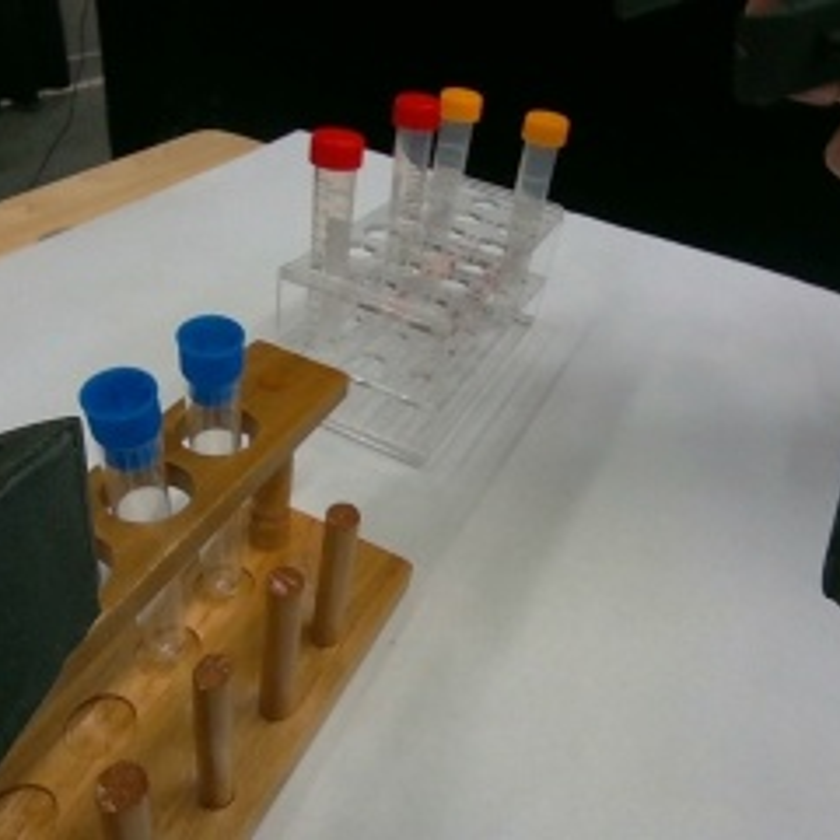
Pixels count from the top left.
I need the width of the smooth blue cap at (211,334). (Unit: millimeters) About 14 mm
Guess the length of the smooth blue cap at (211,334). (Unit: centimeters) About 2.2 cm
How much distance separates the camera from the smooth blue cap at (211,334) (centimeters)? About 18.5 cm
